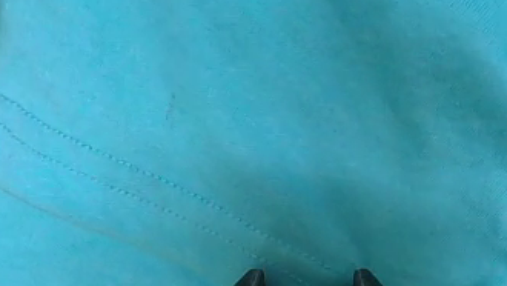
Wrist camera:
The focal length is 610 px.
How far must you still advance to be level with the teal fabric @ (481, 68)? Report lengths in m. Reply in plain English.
Only counting the approach direction, the teal fabric @ (481, 68) is forward of the fingertip plane by 0.023 meters.
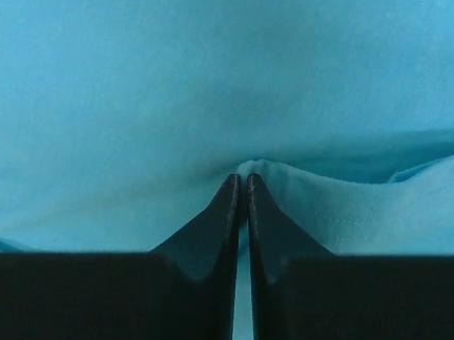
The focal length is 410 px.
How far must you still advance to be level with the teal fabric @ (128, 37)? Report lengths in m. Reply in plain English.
Only counting the approach direction, the teal fabric @ (128, 37) is forward of the fingertip plane by 0.040 meters.
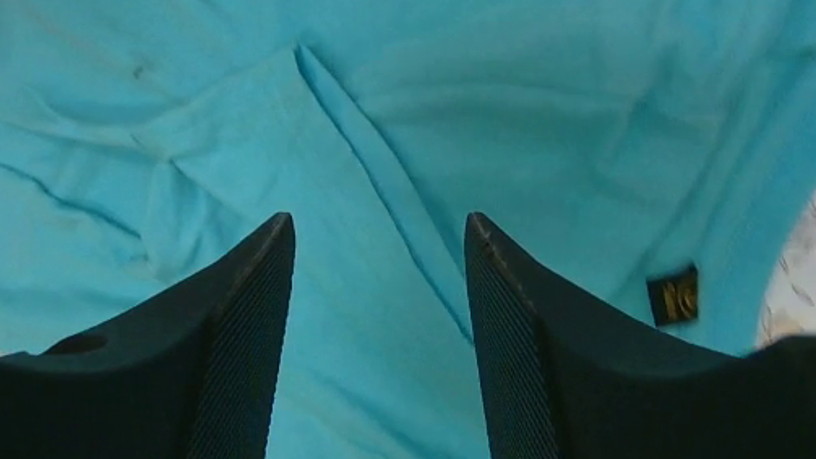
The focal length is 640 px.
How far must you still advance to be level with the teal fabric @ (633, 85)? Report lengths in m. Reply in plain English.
Only counting the approach direction, the teal fabric @ (633, 85) is forward of the fingertip plane by 0.058 meters.
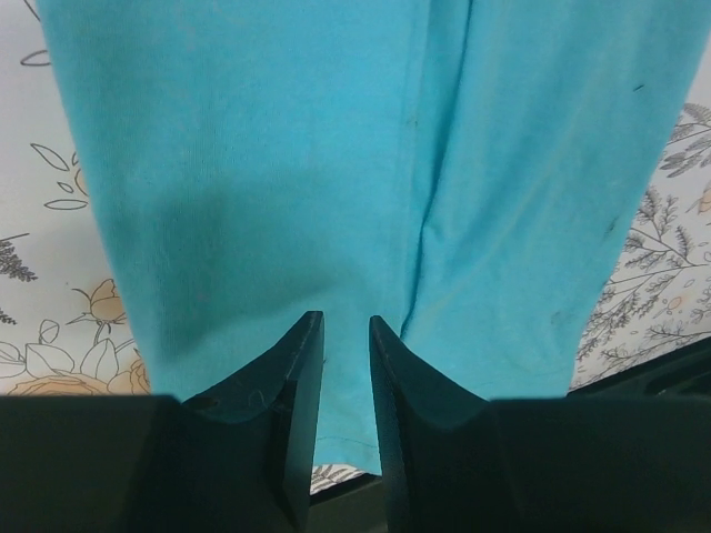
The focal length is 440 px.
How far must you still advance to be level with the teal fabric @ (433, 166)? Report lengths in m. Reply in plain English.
Only counting the approach direction, the teal fabric @ (433, 166) is forward of the fingertip plane by 0.047 meters.
